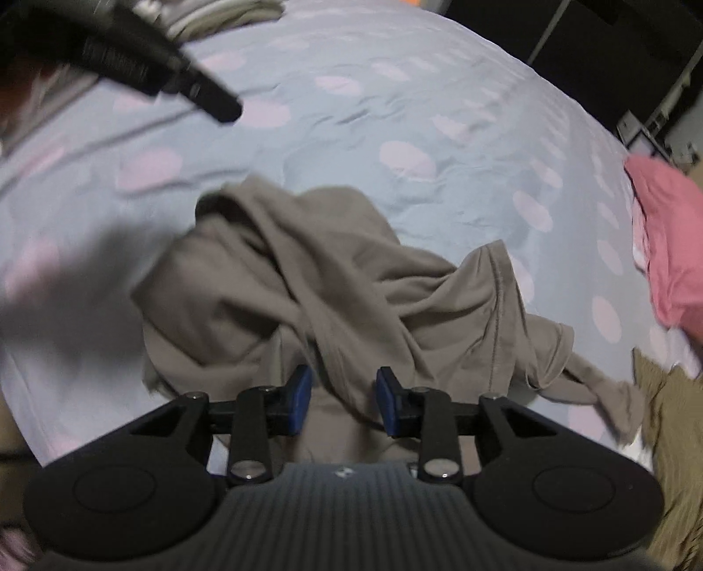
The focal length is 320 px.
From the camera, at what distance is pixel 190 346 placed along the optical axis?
15.5 centimetres

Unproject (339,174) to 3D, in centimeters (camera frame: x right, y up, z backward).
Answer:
(-0.8, 11.9, -31.4)

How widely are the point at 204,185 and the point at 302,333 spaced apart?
19.4cm

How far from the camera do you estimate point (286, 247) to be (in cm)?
16.9

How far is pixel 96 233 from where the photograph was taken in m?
0.214

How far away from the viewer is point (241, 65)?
1.268 ft

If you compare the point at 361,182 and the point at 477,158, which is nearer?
the point at 361,182

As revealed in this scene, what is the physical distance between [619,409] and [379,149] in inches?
16.00

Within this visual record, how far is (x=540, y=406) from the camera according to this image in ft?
0.813

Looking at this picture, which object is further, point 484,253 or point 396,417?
point 484,253

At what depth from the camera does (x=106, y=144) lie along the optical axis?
0.848 feet

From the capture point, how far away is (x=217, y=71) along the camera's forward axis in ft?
1.200

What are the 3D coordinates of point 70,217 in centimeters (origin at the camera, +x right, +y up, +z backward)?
(-25.1, 6.9, -21.2)

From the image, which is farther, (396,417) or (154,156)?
(154,156)

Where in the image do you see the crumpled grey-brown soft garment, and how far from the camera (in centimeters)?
(334, 281), 16.8 centimeters

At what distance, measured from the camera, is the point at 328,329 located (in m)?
0.161

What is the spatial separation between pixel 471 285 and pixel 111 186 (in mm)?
329

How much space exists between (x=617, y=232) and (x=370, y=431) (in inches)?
25.01
